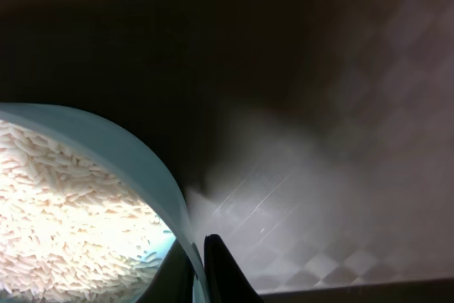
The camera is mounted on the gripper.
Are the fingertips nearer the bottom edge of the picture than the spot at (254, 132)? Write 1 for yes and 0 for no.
1
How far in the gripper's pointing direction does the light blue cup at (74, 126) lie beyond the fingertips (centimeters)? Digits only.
0.8
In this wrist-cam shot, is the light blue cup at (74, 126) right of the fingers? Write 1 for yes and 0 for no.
0
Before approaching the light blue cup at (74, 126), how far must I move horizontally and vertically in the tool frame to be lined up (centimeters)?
left: 3.7, up: 4.2
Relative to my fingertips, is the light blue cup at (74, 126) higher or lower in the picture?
higher
